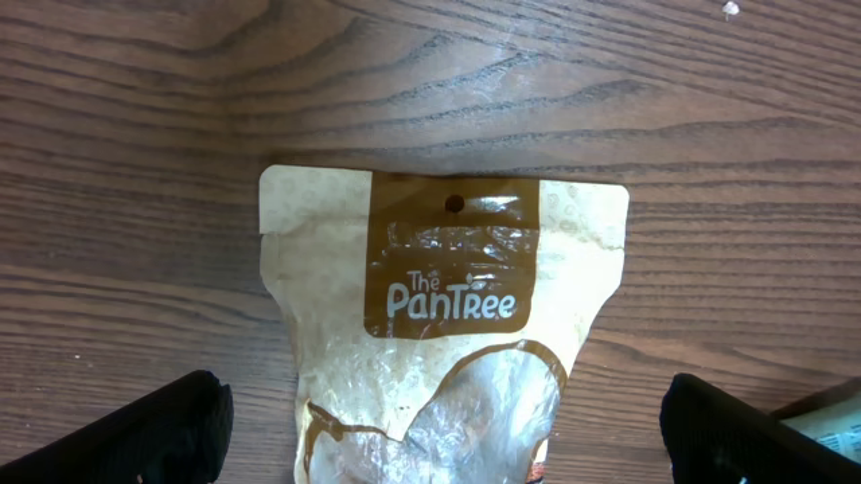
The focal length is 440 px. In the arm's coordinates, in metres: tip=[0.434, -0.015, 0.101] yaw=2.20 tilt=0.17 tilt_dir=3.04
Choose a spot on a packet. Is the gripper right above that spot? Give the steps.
Packet: pixel (440, 277)
Spot straight below the gripper: (406, 262)
Gap right in the picture: about 0.014 m
Gap up in the picture: about -0.006 m
Picture right, in the arm's axes = (cos(yaw), sin(yaw)) = (cos(2.20), sin(2.20)) = (-0.589, 0.808)
Picture up, in the arm's axes = (-sin(yaw), cos(yaw)) = (-0.808, -0.589)
Move = gap right * picture right + gap up * picture up = 0.014 * (-0.589, 0.808) + (-0.006) * (-0.808, -0.589) = (-0.003, 0.015) m
New position = tip + move = (0.434, -0.015) + (-0.003, 0.015) = (0.431, 0.000) m
Distance to move = sqrt((-0.003)^2 + 0.015^2) = 0.015 m
Lined up (within 0.02 m)? 0.015 < 0.02, so yes
